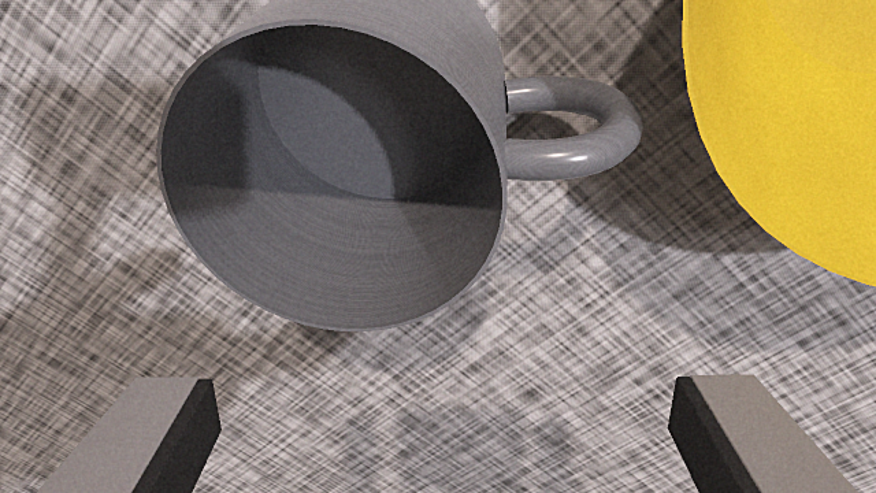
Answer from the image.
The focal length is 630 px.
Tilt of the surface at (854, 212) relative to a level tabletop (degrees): 64 degrees
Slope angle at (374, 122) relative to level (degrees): 0 degrees
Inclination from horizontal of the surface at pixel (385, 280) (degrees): 90 degrees
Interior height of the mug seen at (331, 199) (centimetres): 7.0 centimetres
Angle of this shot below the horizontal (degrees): 56 degrees
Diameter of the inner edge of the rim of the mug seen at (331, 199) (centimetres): 8.0 centimetres
